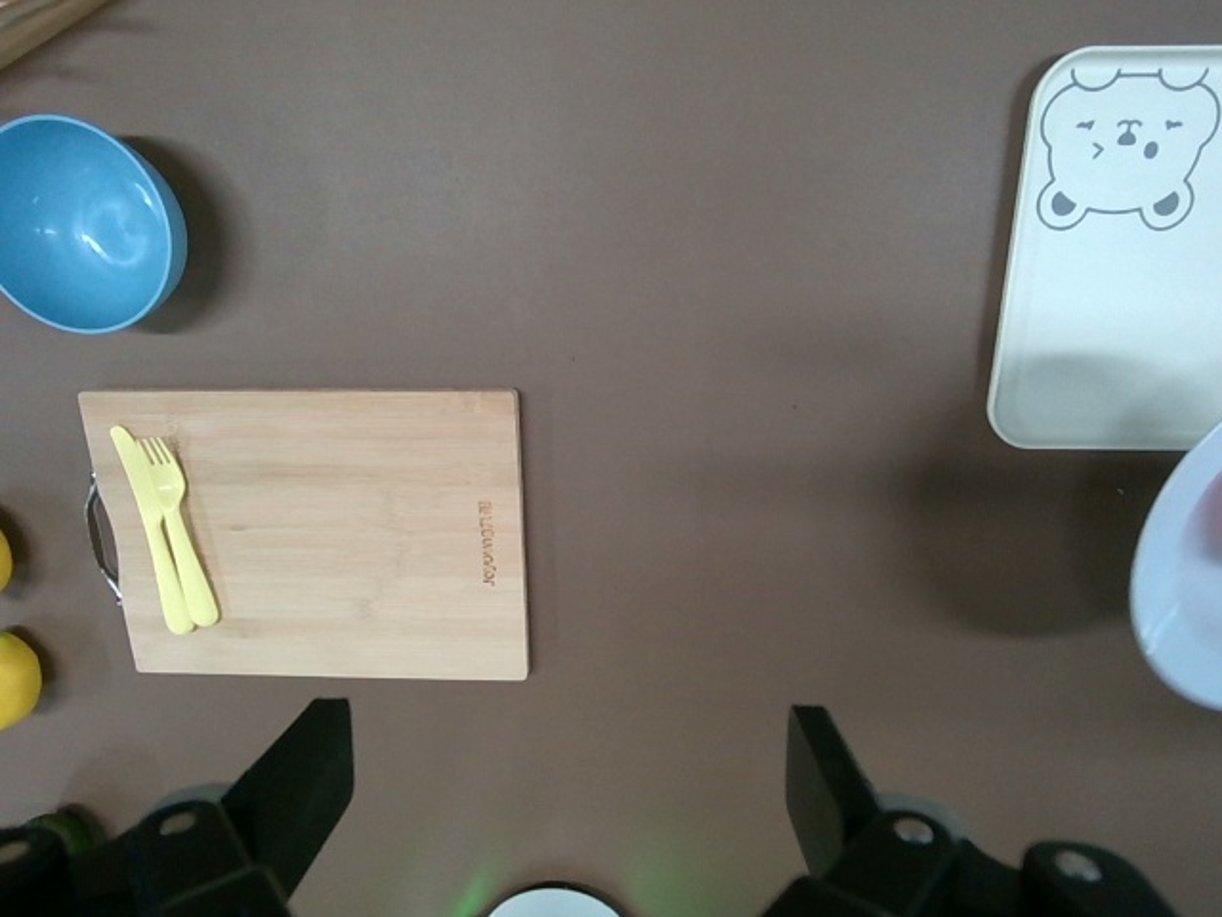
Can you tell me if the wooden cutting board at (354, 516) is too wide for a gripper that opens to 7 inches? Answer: yes
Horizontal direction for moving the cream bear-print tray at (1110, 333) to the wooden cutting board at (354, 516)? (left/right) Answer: left
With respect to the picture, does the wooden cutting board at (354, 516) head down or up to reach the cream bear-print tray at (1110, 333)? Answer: up
